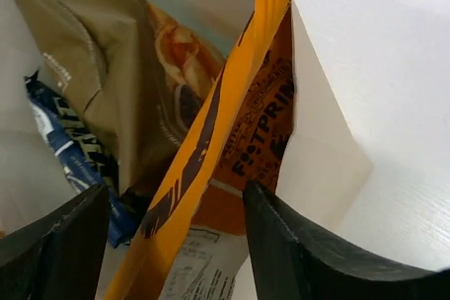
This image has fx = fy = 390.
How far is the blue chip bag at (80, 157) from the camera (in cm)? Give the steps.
True size ≈ 3.0 cm
Edges: (64, 168), (101, 144)
Size in the image = √((101 − 64)² + (168 − 144)²) = 44 px
Distance from the camera = focal length × true size ÷ size in the image = 390 × 3.0 ÷ 44 = 26.6 cm
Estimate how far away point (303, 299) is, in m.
0.07
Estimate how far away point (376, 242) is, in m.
0.40
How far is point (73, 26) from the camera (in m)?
0.23
